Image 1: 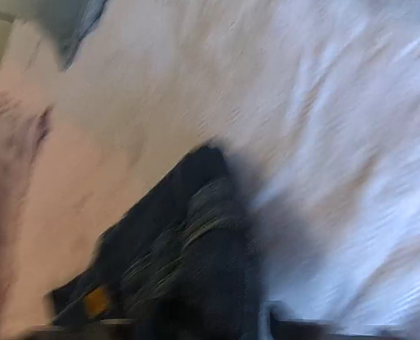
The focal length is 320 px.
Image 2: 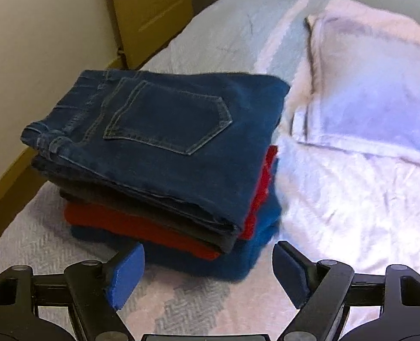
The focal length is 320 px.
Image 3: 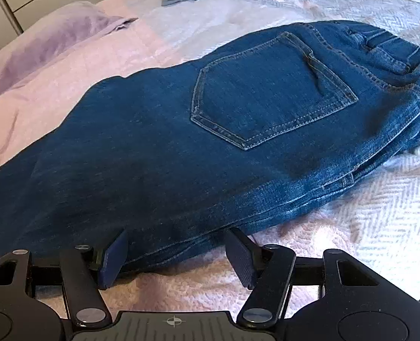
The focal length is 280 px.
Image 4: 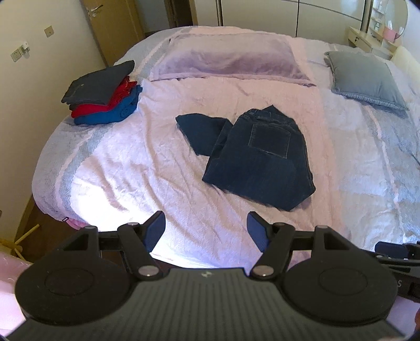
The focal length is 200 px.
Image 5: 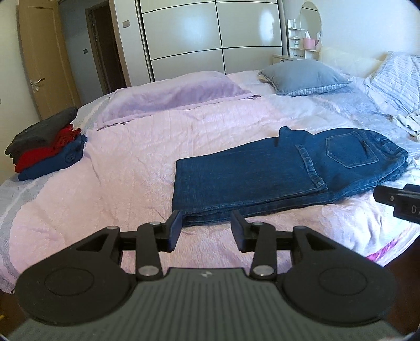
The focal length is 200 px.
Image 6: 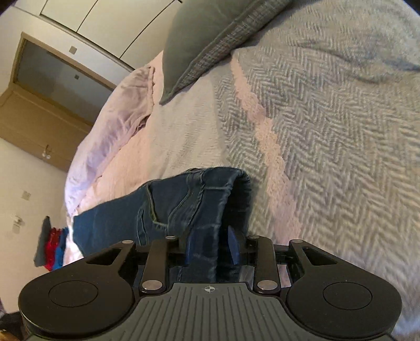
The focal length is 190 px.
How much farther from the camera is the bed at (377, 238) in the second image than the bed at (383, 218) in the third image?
31.1 cm
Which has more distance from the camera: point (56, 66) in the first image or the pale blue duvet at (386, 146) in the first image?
point (56, 66) in the first image
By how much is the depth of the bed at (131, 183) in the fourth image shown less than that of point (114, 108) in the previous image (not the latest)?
25.9 cm
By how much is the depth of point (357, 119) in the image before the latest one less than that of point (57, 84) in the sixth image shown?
152.1 cm
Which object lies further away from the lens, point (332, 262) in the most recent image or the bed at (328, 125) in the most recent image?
the bed at (328, 125) in the most recent image
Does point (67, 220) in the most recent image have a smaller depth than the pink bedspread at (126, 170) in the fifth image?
no
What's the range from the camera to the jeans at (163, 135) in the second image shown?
35.7 cm
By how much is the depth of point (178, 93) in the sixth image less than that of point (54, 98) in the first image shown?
7.9 cm
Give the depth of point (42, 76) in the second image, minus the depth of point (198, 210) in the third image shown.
116.2 cm
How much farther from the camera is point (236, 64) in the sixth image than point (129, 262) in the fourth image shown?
18.4 cm
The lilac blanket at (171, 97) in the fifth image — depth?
83.4 cm
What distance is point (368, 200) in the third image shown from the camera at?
17.4 cm
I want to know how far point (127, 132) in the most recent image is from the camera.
53.8 cm
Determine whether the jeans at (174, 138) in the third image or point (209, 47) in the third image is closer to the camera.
the jeans at (174, 138) in the third image
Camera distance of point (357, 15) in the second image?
92.1 cm
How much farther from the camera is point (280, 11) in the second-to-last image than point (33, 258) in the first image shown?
105.6 cm
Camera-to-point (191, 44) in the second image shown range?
77.2 cm
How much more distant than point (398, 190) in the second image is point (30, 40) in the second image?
68.0 cm
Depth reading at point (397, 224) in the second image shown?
48.1 cm
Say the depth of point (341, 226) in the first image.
17.0 cm
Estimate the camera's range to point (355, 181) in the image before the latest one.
30.5 cm
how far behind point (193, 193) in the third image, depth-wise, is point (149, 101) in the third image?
8.7 cm
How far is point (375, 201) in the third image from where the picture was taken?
17.0 cm
